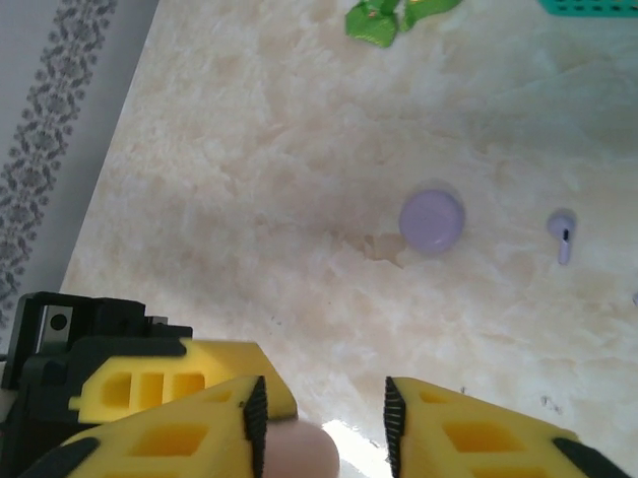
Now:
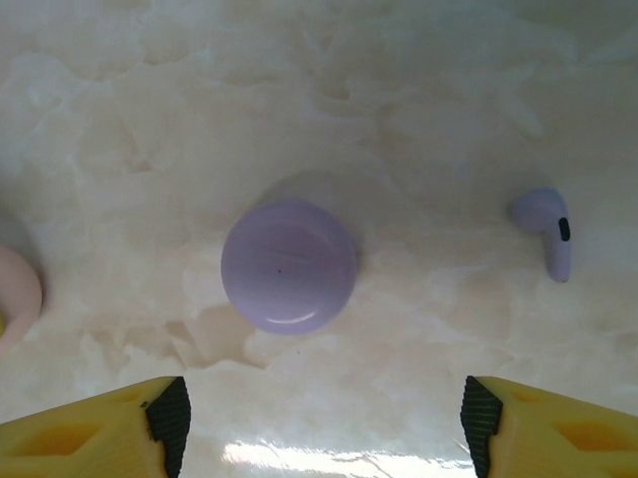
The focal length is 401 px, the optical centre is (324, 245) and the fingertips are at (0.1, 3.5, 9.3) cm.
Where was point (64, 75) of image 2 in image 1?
[361, 115]
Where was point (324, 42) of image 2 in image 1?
[483, 126]
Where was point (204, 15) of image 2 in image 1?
[432, 103]
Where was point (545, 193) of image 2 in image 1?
[566, 217]
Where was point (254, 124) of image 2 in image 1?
[438, 155]
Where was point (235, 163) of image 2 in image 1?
[423, 171]
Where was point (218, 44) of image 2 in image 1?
[434, 116]
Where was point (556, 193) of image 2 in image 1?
[571, 218]
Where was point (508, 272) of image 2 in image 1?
[537, 254]
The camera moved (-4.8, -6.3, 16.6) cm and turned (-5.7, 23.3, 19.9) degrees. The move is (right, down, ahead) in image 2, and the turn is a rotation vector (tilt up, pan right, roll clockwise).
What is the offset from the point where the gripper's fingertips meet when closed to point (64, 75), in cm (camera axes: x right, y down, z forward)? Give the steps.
Same point in image 1: (361, 115)
Lens distortion: small
With the camera's turn undone = (361, 115) rotated by (5.7, -23.3, -19.9) degrees = (134, 83)
Shift in x = 134 - 64 = 70 px
Pixels from centre = 134 - 324 = -190 px
Depth = (focal length * move right - pixels from centre * move ahead) / shift = (401 * (-4.8) - (-190) * 16.6) / 70 = (-1924.8 - (-3154)) / 70 = 1229.2 / 70 = 17.6 cm
Right of the camera ≈ -11.6 cm
Down from the camera ≈ -7.6 cm
Offset = (right, down, depth) - fingertips = (-11.6, -7.6, 17.6) - (0.1, 3.5, 9.3) = (-11.7, -11.1, 8.3) cm
Between the fingers? no
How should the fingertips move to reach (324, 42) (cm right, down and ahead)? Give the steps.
Same point in image 1: (483, 126)
Lens distortion: small
With the camera's turn undone = (483, 126) rotated by (5.7, -23.3, -19.9) degrees = (263, 70)
Shift in x = 263 - 324 = -61 px
Pixels from centre = 263 - 324 = -61 px
Depth = (focal length * move right - pixels from centre * move ahead) / shift = (401 * (-4.8) - (-61) * 16.6) / (-61) = (-1924.8 - (-1012.6)) / (-61) = -912.2 / (-61) = 15.0 cm
Right of the camera = (x - centre x) * depth / focal length = (324 - 324) * 15.0 / 401 = 0.0 cm
Down from the camera = (y - centre y) * depth / focal length = (42 - 245) * 15.0 / 401 = -7.6 cm
Offset = (right, down, depth) - fingertips = (0.0, -7.6, 15.0) - (0.1, 3.5, 9.3) = (-0.1, -11.1, 5.7) cm
Between the fingers? no
